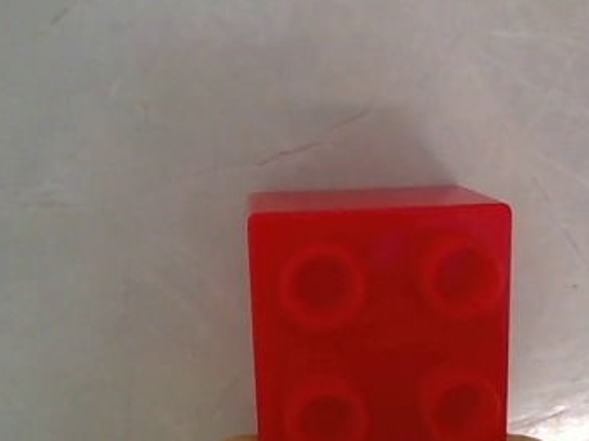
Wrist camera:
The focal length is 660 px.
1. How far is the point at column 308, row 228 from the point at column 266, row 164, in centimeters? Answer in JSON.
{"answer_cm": 2.3}
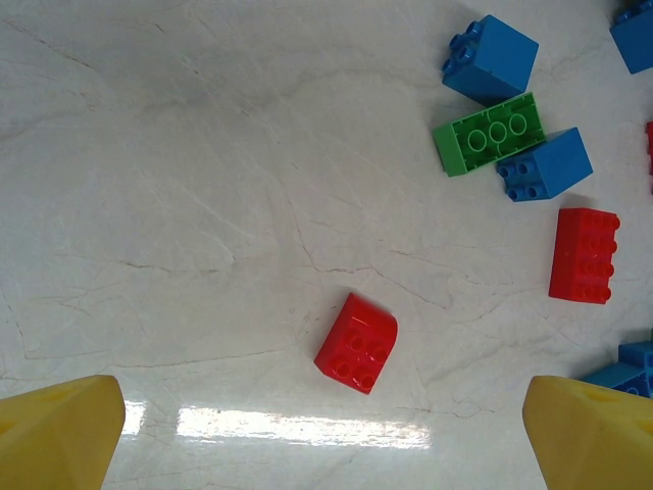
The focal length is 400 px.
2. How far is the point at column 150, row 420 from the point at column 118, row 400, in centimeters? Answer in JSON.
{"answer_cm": 13.9}
